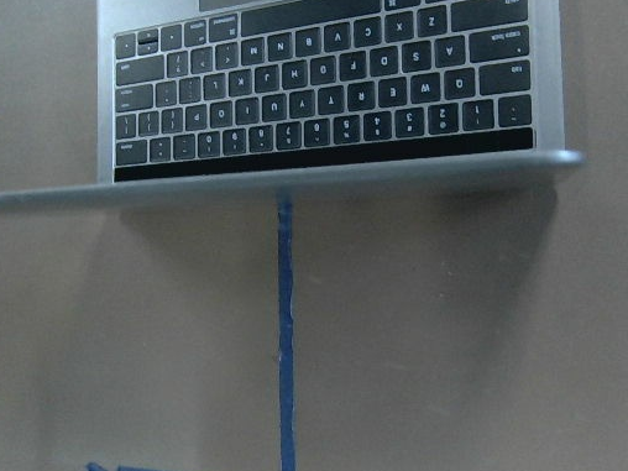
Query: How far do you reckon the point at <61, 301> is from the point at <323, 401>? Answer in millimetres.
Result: 216 mm
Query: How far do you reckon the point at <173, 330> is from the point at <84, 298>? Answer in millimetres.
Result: 80 mm
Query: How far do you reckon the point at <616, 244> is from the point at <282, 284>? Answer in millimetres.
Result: 191 mm
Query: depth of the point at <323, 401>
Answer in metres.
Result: 0.345 m
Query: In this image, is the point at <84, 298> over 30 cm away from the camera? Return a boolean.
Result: True
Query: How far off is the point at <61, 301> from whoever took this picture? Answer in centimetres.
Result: 43.0 cm
